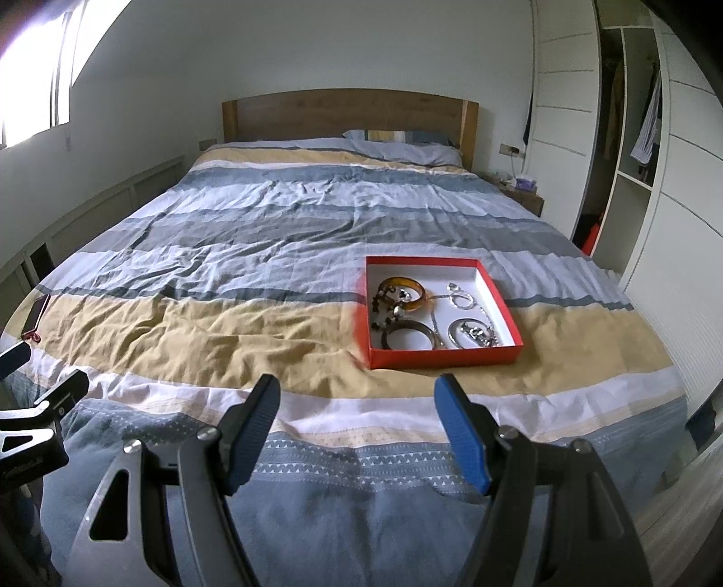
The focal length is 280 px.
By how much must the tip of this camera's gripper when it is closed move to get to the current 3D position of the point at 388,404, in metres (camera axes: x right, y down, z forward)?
(0.031, 0.069, 0.147)

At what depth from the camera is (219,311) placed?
1.292ft

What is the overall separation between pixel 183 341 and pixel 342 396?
23.3cm

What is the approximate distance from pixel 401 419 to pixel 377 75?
2.063 m

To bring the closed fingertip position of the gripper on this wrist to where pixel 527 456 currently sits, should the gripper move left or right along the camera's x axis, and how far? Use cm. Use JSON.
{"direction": "right", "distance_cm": 4.6}

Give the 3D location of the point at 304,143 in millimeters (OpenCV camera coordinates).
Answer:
(-324, -986, 1473)

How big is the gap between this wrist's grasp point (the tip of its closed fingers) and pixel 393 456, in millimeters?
141

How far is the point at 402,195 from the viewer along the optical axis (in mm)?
887

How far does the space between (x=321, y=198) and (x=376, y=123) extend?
48.18 inches

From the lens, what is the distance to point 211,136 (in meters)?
1.675

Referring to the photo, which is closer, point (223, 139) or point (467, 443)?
point (467, 443)

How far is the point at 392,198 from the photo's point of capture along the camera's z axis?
85.3cm

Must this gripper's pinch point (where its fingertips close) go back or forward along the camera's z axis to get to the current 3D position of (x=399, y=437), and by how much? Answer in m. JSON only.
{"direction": "forward", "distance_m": 0.109}

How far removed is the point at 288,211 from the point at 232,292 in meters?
0.385

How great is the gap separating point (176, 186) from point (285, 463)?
55.77 inches

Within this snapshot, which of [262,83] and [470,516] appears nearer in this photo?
[470,516]

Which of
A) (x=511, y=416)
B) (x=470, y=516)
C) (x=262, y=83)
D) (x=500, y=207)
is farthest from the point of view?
(x=262, y=83)

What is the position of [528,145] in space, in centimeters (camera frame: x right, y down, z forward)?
(135.1, -125.7, 162.0)

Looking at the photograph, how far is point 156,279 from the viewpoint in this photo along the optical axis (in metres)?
0.452

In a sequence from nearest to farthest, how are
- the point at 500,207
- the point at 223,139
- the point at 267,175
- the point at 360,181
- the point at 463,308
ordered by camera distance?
the point at 463,308, the point at 500,207, the point at 360,181, the point at 267,175, the point at 223,139

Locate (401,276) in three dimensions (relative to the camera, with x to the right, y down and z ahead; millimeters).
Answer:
(77, -48, 478)

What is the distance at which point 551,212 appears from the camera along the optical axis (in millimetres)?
1488

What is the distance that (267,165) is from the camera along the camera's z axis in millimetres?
1322

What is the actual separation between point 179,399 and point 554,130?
2.255 meters

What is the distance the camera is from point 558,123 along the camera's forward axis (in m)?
1.191

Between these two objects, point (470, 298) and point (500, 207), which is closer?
point (470, 298)

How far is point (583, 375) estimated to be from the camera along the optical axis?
29.3 cm
